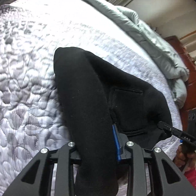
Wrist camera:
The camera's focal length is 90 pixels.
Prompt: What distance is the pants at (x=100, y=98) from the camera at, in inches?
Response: 4.2in or so.

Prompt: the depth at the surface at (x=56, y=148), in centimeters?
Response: Estimated at 12.0cm.

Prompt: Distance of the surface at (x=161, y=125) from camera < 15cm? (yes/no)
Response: no

